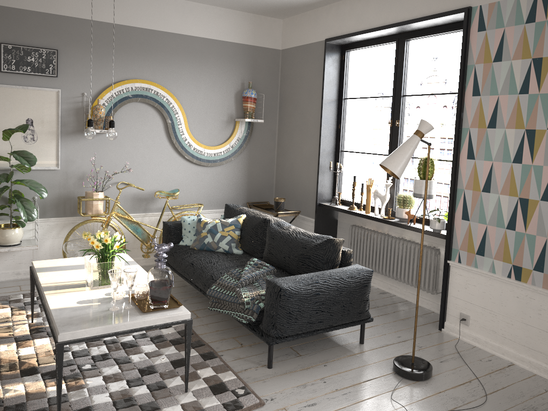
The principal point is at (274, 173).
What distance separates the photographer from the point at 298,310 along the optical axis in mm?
3133

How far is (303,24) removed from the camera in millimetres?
5636

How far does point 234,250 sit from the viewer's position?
4.46 m

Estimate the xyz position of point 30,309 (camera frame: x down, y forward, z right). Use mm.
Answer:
(1126, 3908, -2007)

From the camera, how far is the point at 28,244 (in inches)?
178

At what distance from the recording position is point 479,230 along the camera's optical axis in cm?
367

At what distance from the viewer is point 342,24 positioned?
5025 millimetres

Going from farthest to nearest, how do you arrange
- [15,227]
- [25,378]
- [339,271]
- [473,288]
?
[15,227], [473,288], [339,271], [25,378]

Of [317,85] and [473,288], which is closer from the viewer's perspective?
[473,288]

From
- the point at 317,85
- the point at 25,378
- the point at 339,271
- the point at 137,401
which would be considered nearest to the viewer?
the point at 137,401

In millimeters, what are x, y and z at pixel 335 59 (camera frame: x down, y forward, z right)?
(-1270, 5298, 692)

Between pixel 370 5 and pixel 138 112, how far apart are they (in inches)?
105

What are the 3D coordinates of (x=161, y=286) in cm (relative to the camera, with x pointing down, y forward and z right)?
(66, 275, -65)

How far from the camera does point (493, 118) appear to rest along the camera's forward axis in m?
3.56

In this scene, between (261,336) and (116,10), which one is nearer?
(261,336)

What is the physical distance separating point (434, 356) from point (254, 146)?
334 centimetres

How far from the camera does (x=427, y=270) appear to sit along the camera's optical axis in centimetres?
431

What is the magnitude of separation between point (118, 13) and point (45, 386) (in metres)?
3.66

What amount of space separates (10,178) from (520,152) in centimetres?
421

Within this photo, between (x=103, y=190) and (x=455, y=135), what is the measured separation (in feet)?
11.3

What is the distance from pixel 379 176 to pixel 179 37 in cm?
4393

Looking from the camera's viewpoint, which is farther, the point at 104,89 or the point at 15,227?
the point at 104,89

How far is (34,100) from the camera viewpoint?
4.61 metres
